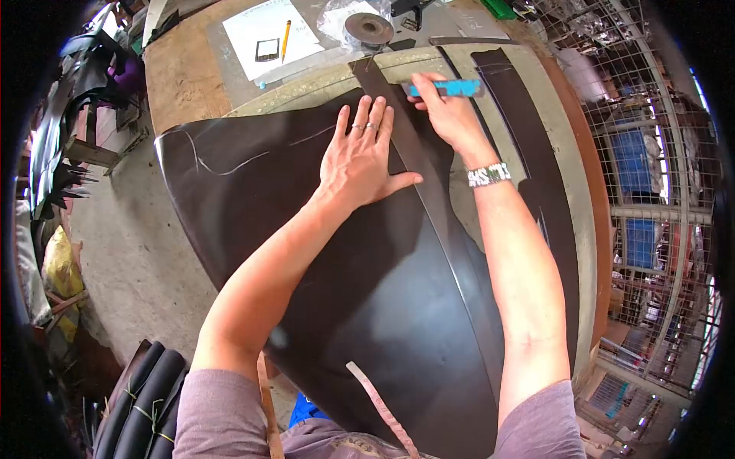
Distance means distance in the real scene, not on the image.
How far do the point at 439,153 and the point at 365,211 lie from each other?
16.9 cm

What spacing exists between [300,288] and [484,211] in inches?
11.49

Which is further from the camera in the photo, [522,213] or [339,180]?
[339,180]

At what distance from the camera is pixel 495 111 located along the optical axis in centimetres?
40.4

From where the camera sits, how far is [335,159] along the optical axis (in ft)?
1.02

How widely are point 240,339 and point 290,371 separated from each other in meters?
0.22

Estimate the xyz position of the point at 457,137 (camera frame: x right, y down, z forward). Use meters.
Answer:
(0.111, -0.127, 0.265)

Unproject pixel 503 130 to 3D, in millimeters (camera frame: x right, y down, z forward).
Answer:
(290, -235, 414)

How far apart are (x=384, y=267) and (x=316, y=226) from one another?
0.504 ft

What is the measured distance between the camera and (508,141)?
0.42 m

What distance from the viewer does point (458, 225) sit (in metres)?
0.40

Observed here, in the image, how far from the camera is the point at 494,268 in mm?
250

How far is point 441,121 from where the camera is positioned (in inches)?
10.60

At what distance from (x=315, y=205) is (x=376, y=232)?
120mm

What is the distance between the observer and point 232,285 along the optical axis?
0.22 meters

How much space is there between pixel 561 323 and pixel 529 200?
0.98 meters

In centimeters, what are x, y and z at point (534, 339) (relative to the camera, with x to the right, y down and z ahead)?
(17.4, 10.7, 18.7)

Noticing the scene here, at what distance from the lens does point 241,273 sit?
0.23 m

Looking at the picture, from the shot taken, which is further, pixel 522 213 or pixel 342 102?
pixel 342 102

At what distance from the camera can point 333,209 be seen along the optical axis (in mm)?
287
